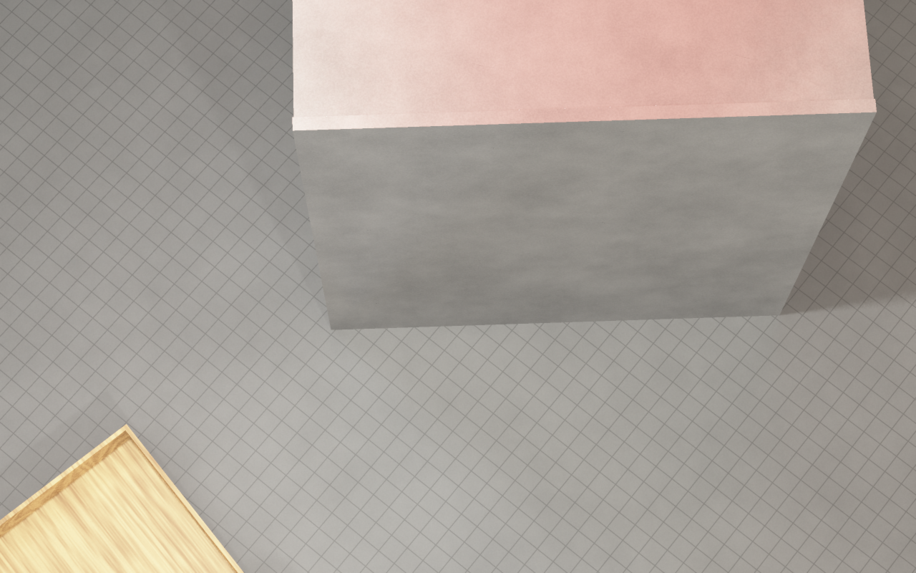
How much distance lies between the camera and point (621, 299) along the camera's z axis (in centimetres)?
114.4

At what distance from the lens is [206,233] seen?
1.198 m

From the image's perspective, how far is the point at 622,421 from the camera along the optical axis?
45.78 inches

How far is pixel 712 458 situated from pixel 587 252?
0.526 feet

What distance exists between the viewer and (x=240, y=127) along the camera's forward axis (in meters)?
1.219

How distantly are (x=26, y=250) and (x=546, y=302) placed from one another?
30.0 cm

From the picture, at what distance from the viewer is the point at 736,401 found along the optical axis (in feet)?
3.827

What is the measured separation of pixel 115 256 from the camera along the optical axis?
119.3 cm

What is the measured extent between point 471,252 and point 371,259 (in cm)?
5.1

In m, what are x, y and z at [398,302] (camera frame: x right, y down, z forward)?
(-0.032, 0.009, 1.137)

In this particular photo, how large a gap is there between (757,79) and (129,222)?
43.2 cm

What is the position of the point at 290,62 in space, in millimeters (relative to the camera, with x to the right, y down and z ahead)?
(-99, -132, 1232)

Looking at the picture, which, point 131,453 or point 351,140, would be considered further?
point 131,453

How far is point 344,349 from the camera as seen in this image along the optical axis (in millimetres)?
1176

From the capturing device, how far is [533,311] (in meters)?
1.159

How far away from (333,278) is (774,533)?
280 millimetres

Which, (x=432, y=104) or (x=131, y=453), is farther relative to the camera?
(x=131, y=453)

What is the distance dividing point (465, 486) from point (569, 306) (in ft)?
0.376

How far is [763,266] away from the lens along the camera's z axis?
3.607 ft

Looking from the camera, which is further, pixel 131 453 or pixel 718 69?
pixel 131 453

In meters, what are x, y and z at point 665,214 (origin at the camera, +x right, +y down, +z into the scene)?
(0.101, -0.035, 1.020)
